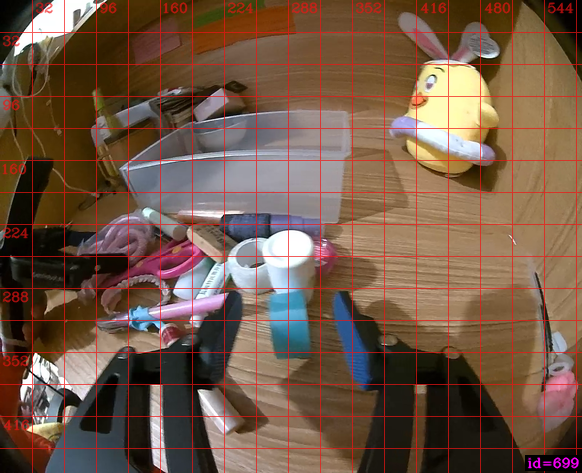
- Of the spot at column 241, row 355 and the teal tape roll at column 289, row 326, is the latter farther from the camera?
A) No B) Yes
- A
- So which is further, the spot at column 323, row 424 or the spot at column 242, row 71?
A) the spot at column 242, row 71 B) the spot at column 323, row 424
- A
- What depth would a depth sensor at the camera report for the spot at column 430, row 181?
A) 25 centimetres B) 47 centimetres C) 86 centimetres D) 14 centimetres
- A
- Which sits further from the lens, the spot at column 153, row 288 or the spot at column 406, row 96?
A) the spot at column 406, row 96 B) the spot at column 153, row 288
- A
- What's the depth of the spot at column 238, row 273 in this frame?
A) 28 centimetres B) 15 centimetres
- B
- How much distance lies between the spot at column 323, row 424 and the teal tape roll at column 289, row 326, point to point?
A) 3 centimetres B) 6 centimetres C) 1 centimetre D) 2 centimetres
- B
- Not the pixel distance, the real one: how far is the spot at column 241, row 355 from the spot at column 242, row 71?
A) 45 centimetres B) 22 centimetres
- A
